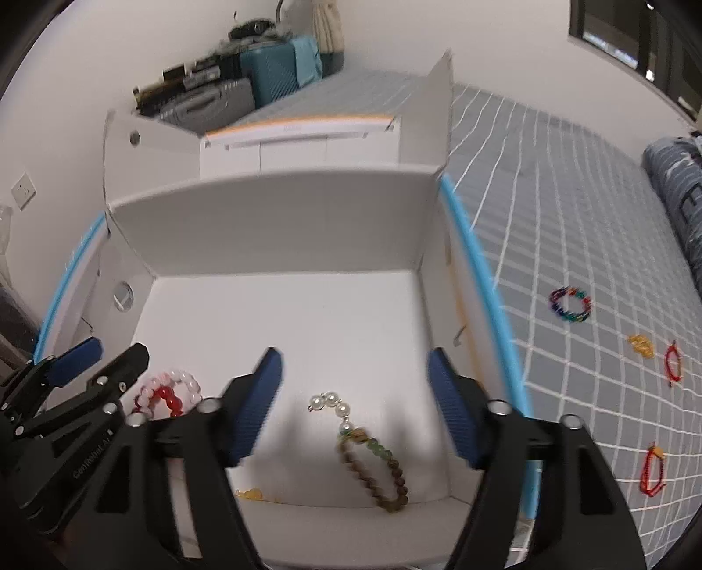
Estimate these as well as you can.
Pixel (186, 107) has a depth from the camera of 56.4 cm.
The 3D distance between pixel (486, 87) and pixel (299, 303) comes to 112.4 cm.
Of pixel (524, 302) and pixel (486, 87), the camera is farther from pixel (486, 87).
Pixel (186, 107) and pixel (563, 224) sit about 100.6 cm from each other.
